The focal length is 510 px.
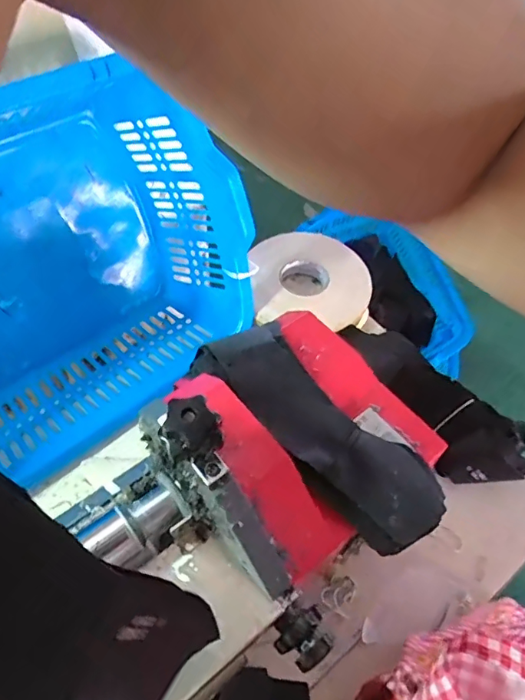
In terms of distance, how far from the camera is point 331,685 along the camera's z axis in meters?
0.539

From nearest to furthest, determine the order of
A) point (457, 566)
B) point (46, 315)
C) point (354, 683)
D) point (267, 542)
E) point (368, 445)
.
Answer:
point (267, 542)
point (368, 445)
point (354, 683)
point (457, 566)
point (46, 315)

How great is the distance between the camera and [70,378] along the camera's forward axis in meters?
0.762

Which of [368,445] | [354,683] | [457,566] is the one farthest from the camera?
[457,566]

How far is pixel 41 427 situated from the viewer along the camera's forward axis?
69.6 cm

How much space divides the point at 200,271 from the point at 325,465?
1.409ft

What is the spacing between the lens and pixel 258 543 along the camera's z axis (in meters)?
0.406

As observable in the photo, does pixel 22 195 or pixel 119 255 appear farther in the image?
pixel 119 255

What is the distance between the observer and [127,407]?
71.0 cm

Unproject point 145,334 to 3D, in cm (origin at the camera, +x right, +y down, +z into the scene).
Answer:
(-18.8, -2.5, 82.4)

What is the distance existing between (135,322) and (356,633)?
0.562 meters

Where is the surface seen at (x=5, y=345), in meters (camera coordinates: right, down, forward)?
(-0.365, -0.007, 0.730)

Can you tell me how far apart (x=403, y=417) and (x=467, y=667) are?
0.289 meters

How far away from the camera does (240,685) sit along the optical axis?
53.6 centimetres

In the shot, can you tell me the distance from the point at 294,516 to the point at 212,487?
83 millimetres

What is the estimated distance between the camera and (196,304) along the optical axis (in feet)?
2.703

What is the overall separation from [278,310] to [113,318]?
0.903 feet

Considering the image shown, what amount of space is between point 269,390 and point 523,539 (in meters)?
0.399

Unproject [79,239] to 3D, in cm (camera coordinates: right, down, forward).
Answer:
(-27.8, -16.7, 77.9)

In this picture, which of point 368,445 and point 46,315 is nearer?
point 368,445

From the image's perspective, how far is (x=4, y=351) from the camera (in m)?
0.730

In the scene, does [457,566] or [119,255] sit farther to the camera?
[119,255]

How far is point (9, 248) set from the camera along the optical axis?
2.334 feet
